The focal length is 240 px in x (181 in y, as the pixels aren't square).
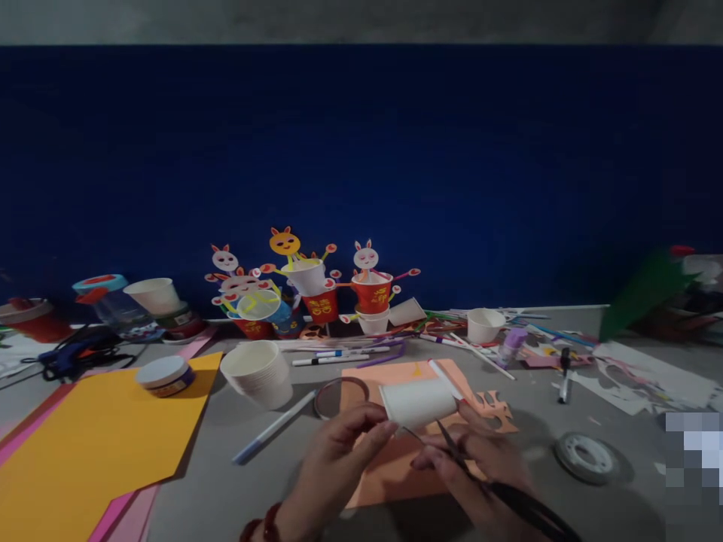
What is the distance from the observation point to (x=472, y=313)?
45.8 cm

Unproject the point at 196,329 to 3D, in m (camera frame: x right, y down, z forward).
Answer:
(-0.352, 0.169, 0.558)

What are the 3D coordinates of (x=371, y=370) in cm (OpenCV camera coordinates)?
(1.9, 23.5, 42.0)

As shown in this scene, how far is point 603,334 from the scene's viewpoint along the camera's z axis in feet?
1.446

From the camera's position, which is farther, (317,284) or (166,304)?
(166,304)

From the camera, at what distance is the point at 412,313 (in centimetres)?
49.9

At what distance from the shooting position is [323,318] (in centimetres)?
50.5

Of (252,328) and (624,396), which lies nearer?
(624,396)

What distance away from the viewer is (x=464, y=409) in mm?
250

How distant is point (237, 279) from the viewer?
37.3cm

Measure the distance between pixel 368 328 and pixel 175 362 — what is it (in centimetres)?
31.8

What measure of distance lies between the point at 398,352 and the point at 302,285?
24.8 centimetres

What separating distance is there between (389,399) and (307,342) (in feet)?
0.908

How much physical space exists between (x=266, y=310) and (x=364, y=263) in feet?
0.697

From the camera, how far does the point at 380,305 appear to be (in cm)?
44.2

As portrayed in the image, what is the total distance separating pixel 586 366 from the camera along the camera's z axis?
378 mm

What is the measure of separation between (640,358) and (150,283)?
934mm

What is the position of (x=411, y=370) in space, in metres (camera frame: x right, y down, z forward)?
(0.089, 0.232, 0.410)

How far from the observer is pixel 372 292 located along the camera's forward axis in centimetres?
42.7

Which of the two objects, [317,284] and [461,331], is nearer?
[317,284]

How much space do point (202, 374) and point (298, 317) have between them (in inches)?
7.72
